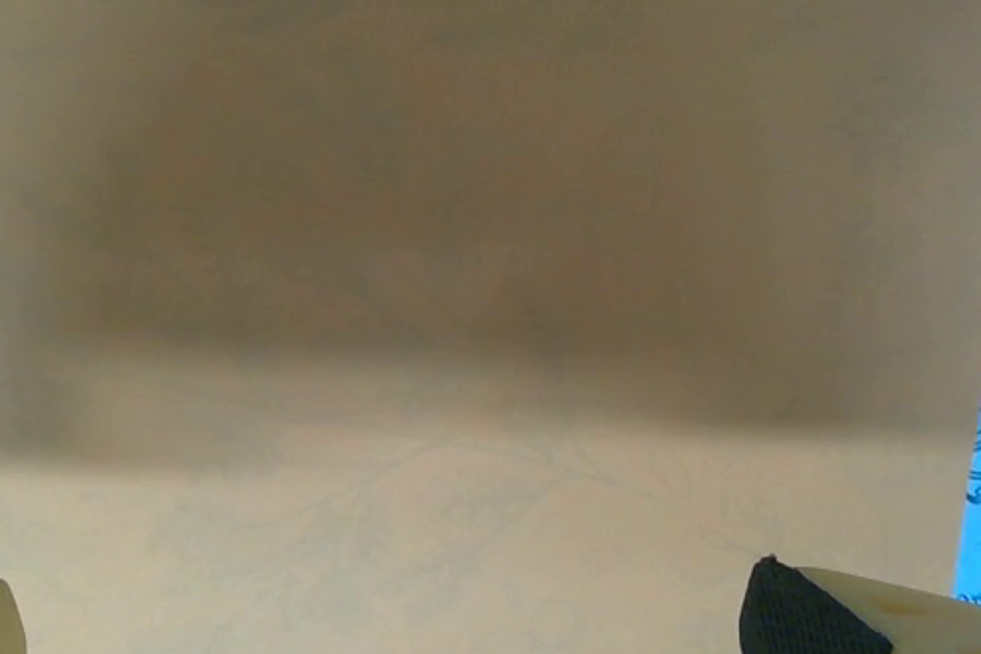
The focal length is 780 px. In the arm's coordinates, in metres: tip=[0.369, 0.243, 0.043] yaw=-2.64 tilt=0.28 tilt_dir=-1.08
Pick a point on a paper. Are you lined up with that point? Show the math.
Paper: at (375, 494)
Spot straight below the gripper: (387, 513)
Gap right in the picture ≈ -0.002 m
Gap up in the picture ≈ 0.003 m
Picture right, in the arm's axes = (cos(yaw), sin(yaw)) = (cos(-2.64), sin(-2.64)) = (-0.877, -0.481)
Picture up, in the arm's axes = (-sin(yaw), cos(yaw)) = (0.481, -0.877)
Move = gap right × picture right + gap up × picture up = -0.002 × (-0.877, -0.481) + 0.003 × (0.481, -0.877) = (0.003, -0.002) m
Goal = tip + move = (0.369, 0.243) + (0.003, -0.002) = (0.372, 0.241) m
Length of the move = √(0.003² + (-0.002)²) = 0.004 m
Lined up (within 0.02 m)? 0.004 < 0.02, so yes
